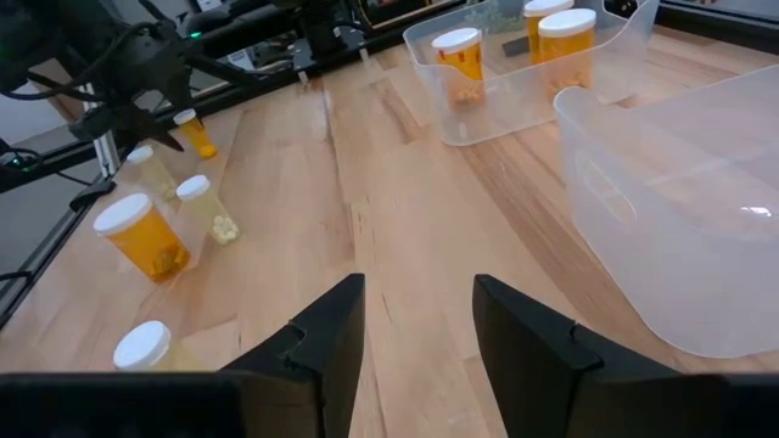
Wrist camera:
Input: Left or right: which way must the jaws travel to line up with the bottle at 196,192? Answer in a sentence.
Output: With respect to the fingers, the bottle at 196,192 is located on the left.
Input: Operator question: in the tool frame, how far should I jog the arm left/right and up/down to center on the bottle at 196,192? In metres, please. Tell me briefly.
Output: Move 0.166 m left and 0.035 m down.
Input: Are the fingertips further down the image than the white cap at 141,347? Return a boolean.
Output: False.
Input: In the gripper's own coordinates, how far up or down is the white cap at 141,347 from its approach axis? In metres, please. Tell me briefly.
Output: Shift 0.071 m down.
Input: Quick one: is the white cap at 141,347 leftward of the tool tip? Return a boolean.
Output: True
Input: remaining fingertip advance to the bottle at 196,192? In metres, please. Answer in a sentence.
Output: The forward distance from the fingertips along the gripper's axis to the bottle at 196,192 is 0.211 m.
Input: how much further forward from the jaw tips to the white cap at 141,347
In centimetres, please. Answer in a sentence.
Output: To be level with the white cap at 141,347, the gripper must still advance 6.3 cm.
